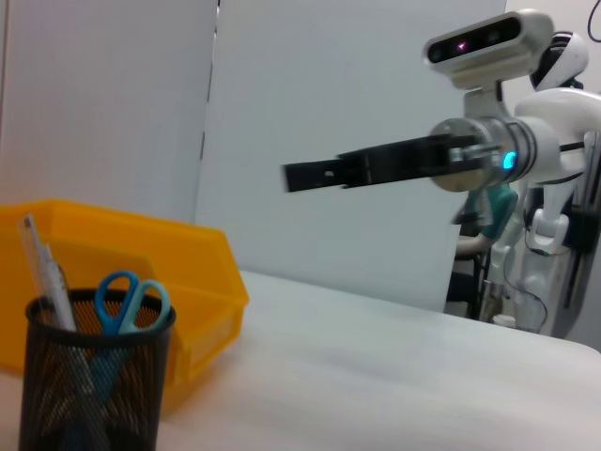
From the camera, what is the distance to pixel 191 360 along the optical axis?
0.428 m

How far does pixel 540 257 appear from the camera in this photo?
1.724 meters

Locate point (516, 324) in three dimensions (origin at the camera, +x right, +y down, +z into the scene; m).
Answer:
(0.687, 0.298, 1.777)

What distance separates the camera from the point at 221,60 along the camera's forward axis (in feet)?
2.828

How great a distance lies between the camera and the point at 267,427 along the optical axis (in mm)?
428

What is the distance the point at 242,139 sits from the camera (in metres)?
0.870

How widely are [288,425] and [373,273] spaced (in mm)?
432

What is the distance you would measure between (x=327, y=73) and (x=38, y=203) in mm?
448

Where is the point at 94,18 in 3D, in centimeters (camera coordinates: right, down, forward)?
(-20.1, -21.2, 58.4)

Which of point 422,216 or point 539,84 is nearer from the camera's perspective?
point 422,216

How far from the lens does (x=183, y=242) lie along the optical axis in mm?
530

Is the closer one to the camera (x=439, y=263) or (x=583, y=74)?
(x=439, y=263)

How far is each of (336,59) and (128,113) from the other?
310 millimetres

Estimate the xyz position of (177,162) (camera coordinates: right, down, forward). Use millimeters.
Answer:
(-167, -94, 820)

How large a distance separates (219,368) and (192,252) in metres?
0.109

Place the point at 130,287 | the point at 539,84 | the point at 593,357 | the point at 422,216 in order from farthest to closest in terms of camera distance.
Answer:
the point at 539,84 → the point at 422,216 → the point at 593,357 → the point at 130,287

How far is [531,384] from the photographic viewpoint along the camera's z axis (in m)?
0.589

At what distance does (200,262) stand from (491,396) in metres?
0.302

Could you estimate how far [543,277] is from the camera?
5.666 ft

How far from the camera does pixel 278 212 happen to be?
0.871 meters

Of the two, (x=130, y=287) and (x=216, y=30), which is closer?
(x=130, y=287)

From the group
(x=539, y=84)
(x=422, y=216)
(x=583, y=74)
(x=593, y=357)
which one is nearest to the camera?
(x=593, y=357)

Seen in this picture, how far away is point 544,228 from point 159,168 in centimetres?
131.7
